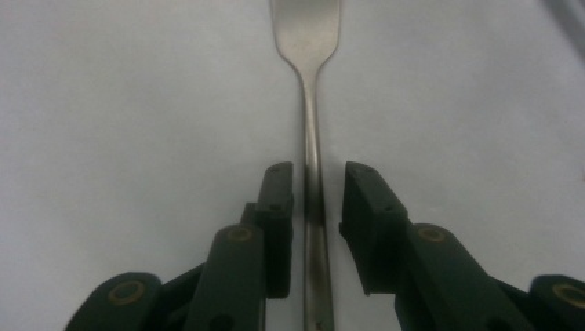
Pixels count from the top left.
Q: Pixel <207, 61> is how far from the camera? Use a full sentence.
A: The distance between the lens and pixel <207, 61> is 0.109 m.
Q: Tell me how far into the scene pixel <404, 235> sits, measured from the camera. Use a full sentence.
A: The image puts pixel <404, 235> at a depth of 0.069 m.
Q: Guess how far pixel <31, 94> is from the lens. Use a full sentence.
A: Pixel <31, 94> lies at roughly 0.109 m from the camera.
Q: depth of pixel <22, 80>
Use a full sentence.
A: Looking through the camera, pixel <22, 80> is about 0.108 m away.
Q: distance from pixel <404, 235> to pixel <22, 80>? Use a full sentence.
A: Taking depth into account, pixel <404, 235> and pixel <22, 80> are 0.138 m apart.
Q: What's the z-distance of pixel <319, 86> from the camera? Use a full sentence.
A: Pixel <319, 86> sits 0.110 m from the camera.
